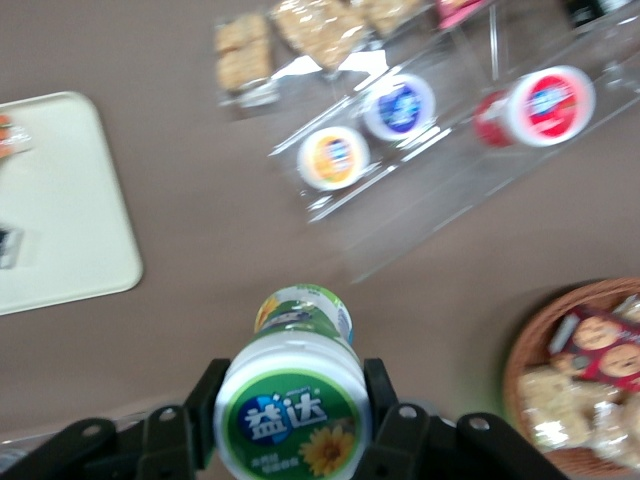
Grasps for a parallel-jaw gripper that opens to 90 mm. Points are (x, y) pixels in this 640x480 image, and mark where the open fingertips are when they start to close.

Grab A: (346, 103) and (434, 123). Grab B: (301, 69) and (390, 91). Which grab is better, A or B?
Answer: A

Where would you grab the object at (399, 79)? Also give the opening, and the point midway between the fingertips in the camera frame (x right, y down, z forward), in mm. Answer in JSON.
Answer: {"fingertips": [[368, 79], [412, 147]], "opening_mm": 75, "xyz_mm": [63, -120, 364]}

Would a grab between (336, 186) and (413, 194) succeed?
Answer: No

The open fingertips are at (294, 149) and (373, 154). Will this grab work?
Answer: Yes

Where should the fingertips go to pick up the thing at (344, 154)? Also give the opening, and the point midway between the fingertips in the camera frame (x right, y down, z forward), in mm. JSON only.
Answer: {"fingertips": [[317, 121], [348, 195]], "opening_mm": 75, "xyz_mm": [9, -78, 370]}

